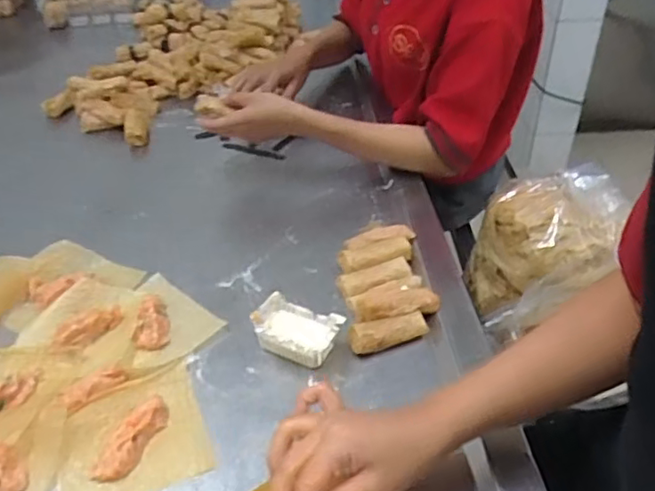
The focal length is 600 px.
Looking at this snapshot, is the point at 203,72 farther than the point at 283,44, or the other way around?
the point at 283,44

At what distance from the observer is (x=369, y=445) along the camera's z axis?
0.406 m

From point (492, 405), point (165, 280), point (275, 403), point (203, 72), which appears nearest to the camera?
point (492, 405)

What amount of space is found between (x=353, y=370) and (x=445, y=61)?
405mm

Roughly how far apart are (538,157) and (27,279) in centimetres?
174.7

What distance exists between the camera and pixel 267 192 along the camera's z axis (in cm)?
79.7

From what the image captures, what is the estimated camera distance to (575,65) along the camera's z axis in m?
1.834

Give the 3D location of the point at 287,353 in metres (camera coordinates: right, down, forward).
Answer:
(-0.037, 0.101, 0.566)

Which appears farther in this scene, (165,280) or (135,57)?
(135,57)

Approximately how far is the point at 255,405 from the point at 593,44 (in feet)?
5.865

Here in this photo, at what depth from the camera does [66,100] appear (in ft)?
3.133

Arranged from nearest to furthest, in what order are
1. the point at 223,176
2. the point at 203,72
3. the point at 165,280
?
the point at 165,280, the point at 223,176, the point at 203,72

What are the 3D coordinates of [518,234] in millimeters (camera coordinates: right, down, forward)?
(221, -13, 681)

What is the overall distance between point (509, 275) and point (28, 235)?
0.585 m

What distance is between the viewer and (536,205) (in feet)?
2.227

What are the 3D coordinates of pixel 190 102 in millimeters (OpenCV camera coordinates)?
(-227, -237, 1000)

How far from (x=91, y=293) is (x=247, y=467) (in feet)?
0.870

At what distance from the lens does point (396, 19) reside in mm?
796

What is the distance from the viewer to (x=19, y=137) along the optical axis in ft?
3.034

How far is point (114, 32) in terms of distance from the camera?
1.266m

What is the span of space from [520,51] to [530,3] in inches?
2.41

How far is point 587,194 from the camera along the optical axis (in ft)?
2.124

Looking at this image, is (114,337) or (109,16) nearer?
(114,337)
